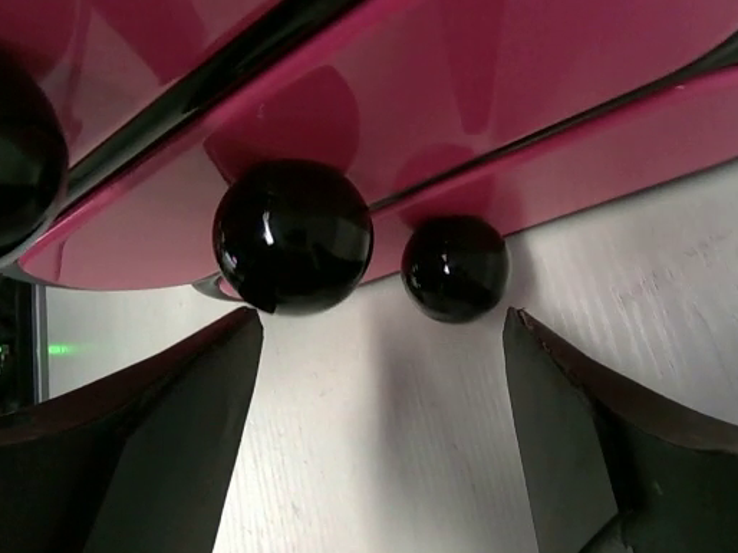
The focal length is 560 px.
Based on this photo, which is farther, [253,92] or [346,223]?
[346,223]

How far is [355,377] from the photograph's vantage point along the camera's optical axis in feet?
0.722

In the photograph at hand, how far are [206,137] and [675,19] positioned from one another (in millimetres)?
73

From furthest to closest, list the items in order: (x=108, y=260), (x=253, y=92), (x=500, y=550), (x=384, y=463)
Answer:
1. (x=384, y=463)
2. (x=500, y=550)
3. (x=108, y=260)
4. (x=253, y=92)

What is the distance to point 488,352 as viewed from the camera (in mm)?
183

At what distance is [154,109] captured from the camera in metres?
0.084

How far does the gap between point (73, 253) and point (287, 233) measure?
6.5cm

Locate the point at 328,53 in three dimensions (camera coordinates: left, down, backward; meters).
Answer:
(0.006, -0.030, -0.076)

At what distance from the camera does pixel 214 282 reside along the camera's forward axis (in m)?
0.188

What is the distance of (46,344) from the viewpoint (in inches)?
16.68

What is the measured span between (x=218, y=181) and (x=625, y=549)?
0.090 metres

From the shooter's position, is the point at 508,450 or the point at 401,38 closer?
the point at 401,38

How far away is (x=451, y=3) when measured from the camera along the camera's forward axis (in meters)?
0.068

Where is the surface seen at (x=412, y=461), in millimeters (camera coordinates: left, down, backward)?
(-16, 65, -198)

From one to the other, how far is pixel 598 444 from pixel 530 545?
0.108 m

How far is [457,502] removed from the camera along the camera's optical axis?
0.607ft

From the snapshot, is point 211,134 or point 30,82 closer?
point 30,82

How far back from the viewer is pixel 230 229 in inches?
4.02

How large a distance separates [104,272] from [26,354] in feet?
1.085

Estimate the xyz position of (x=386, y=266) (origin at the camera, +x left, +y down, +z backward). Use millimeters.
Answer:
(-6, -3, -186)

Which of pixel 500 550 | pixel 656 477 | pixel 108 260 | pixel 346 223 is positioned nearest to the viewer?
pixel 656 477

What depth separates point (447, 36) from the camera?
7.4 cm

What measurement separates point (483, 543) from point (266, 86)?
0.156 meters
